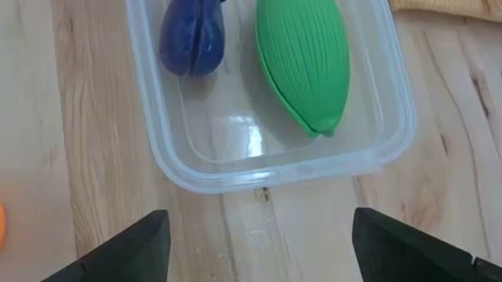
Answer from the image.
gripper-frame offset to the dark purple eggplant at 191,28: 3 cm to the left, 5 cm up and 11 cm forward.
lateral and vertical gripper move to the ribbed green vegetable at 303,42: 3 cm to the right and 4 cm up.
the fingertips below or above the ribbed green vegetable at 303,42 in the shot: Below.
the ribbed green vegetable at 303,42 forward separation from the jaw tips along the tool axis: 10 cm.
